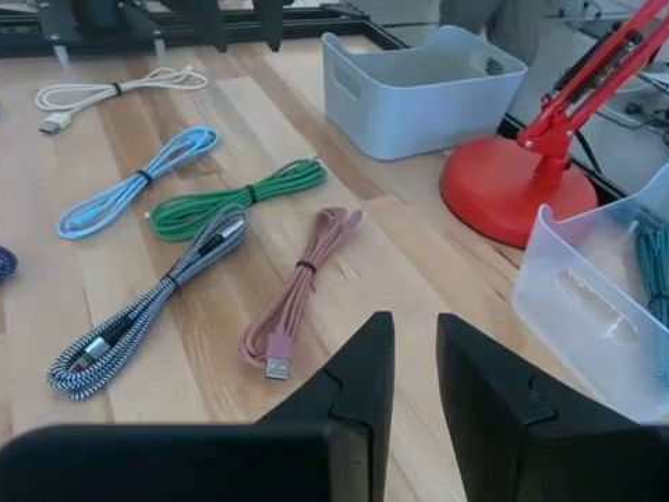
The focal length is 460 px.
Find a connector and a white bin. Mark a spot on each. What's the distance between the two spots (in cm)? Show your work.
Connector: pixel (278, 340), depth ≈ 27.2 cm
White bin: pixel (417, 99), depth ≈ 41.4 cm
Gap in the image plane ≈ 21.5 cm
Depth gap = 41.4 - 27.2 = 14.2 cm
Distance = sqrt(gap in the image plane^2 + depth gap^2) = sqrt(21.5^2 + 14.2^2) = 25.8 cm
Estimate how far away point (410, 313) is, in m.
0.325
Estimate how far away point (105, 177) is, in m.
0.386
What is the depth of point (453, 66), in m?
0.563
